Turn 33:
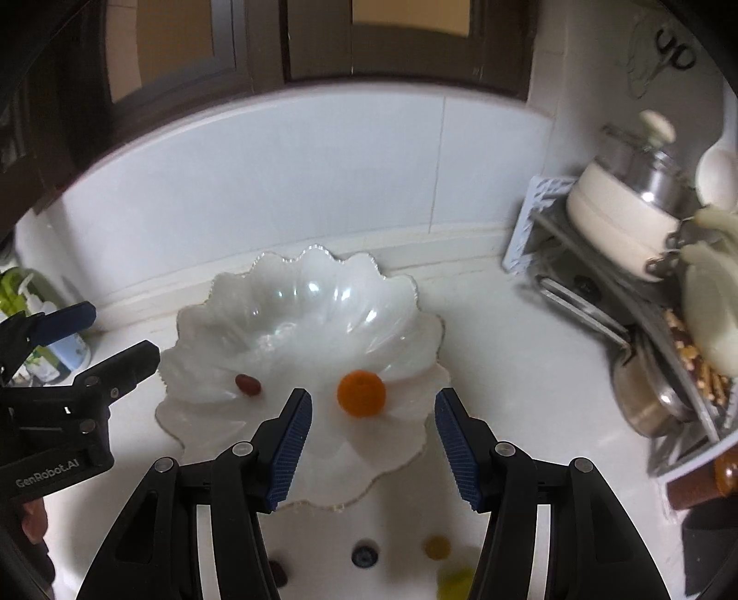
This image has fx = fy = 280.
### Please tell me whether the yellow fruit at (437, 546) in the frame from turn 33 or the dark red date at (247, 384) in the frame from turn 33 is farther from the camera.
The dark red date is farther.

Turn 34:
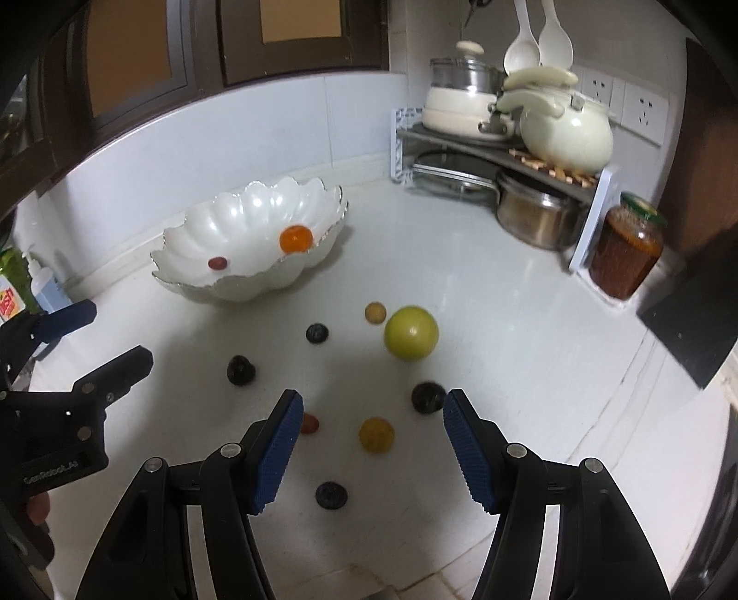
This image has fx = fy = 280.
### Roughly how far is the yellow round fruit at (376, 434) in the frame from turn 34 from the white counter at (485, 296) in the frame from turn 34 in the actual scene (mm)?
It's about 210 millimetres.

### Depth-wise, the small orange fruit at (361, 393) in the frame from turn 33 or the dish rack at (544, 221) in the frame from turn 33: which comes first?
The small orange fruit is nearer.

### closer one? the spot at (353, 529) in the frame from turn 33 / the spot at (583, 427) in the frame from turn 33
Closer: the spot at (353, 529) in the frame from turn 33

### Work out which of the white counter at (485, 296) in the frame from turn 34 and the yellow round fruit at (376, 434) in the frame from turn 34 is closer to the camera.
The yellow round fruit, it seems.

